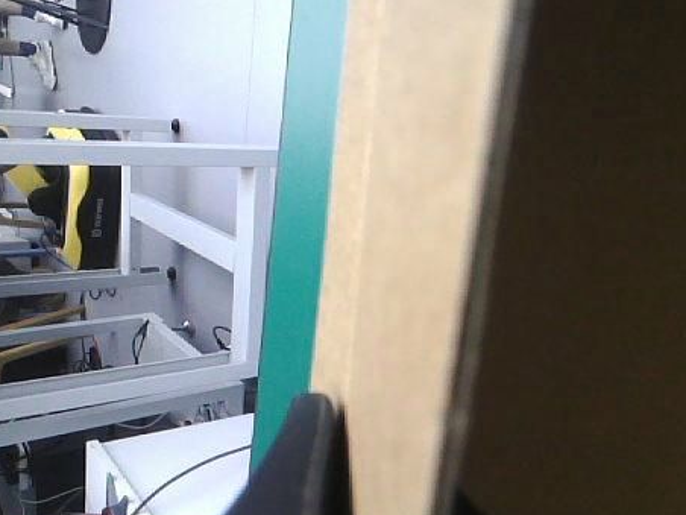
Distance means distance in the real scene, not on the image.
Euclidean distance pixel (46, 503) to pixel (195, 236): 1.04 meters
pixel (225, 292) / pixel (93, 99) distance: 1.60 meters
pixel (64, 63) → pixel (82, 353) length: 1.64 meters
pixel (254, 251) distance from viewpoint: 2.42 meters
pixel (46, 503)-pixel (82, 353) closer to camera: pixel (46, 503)
pixel (64, 63) z distance from camera: 4.24 meters
pixel (225, 292) depth (from camera): 2.92 meters
